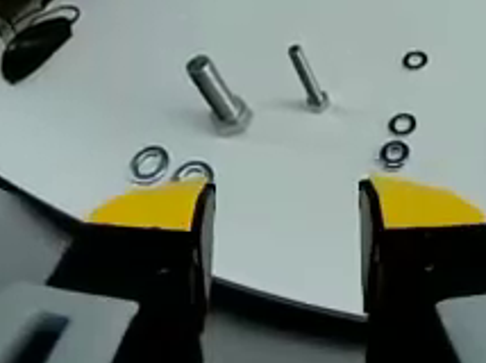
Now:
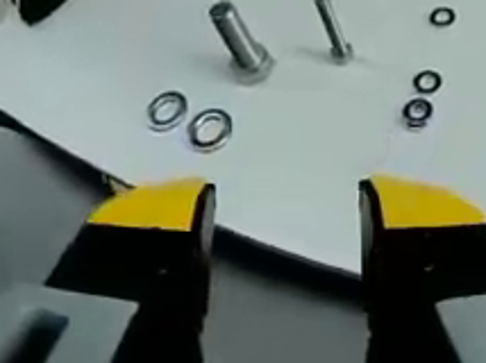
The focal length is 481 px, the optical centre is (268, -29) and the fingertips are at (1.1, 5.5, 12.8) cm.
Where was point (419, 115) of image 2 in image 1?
[395, 157]
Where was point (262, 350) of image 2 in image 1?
out of view
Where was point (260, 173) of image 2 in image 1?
[243, 222]
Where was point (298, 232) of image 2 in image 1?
[285, 276]
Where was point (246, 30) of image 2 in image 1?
[223, 84]
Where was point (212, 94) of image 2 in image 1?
[193, 146]
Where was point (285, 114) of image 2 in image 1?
[265, 164]
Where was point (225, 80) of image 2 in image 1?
[205, 133]
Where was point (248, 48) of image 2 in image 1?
[226, 101]
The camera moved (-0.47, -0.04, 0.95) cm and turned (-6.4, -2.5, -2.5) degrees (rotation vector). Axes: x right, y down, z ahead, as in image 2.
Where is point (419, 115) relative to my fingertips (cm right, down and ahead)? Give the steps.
Match in image 1: (395, 157)
Lens distortion: too large to triangulate
Depth: about 28.8 cm
Right of the camera: about 9.6 cm
Down from the camera: about 9.3 cm
From the fingertips = (right, down, depth) - fingertips = (9.6, 9.3, 28.8) - (1.1, 5.5, 12.8) = (8.5, 3.8, 16.0) cm
Between the fingers? no
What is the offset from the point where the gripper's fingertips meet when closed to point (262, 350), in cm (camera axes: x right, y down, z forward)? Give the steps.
Match in image 1: out of view, so can't triangulate
Depth: about 20.5 cm
Right of the camera: about -0.4 cm
Down from the camera: about 21.1 cm
From the fingertips = (right, down, depth) - fingertips = (-0.4, 21.1, 20.5) - (1.1, 5.5, 12.8) = (-1.5, 15.6, 7.7) cm
Between the fingers? no
